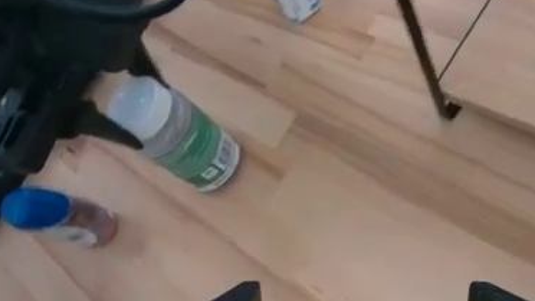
[request] Along the horizontal axis, does the white-capped round bottle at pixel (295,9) sit right of the gripper? Answer yes or no.
[reply] no
[request] Find the white-capped round bottle in the image. Is the white cap at pixel (143,98) to the right or left of it?
[reply] left
[request] Tell me whether the white cap at pixel (143,98) needs to go down or up in the image to reach the white-capped round bottle.
[reply] up
